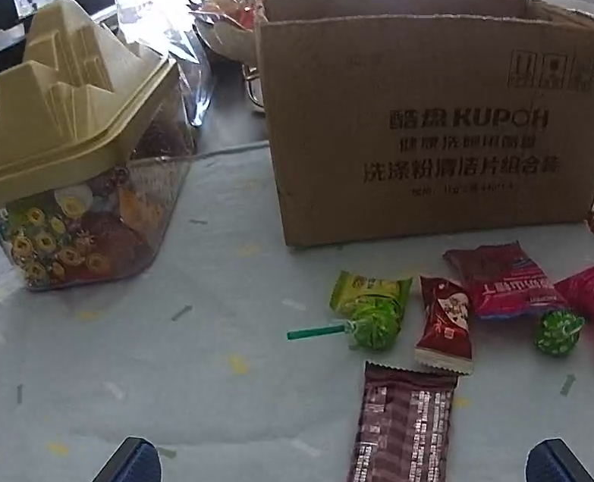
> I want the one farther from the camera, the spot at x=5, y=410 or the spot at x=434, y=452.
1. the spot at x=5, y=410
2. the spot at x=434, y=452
1
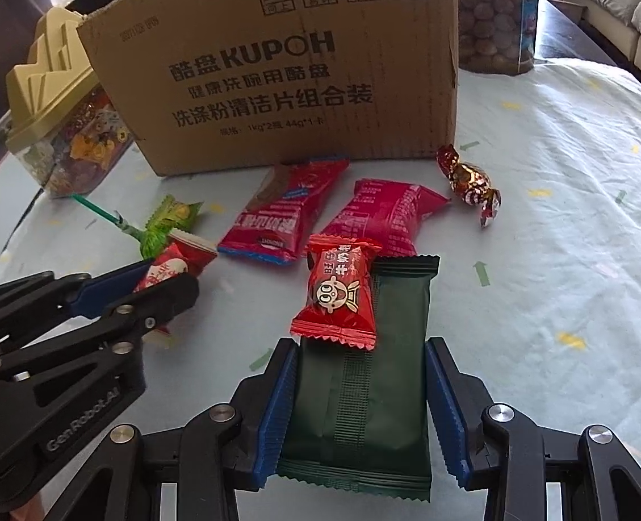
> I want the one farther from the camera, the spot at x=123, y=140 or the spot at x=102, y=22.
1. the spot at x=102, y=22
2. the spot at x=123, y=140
2
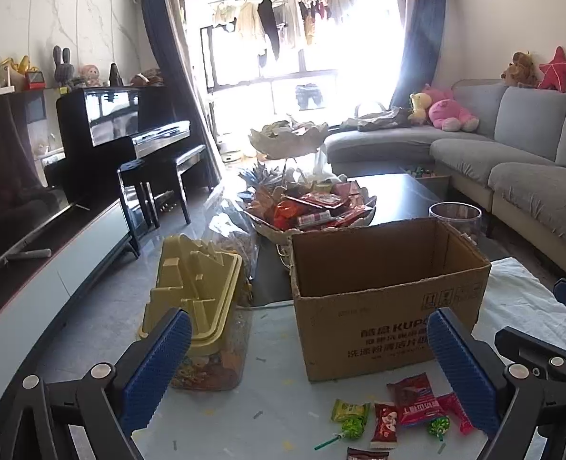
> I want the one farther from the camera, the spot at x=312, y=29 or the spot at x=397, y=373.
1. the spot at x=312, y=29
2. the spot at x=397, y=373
1
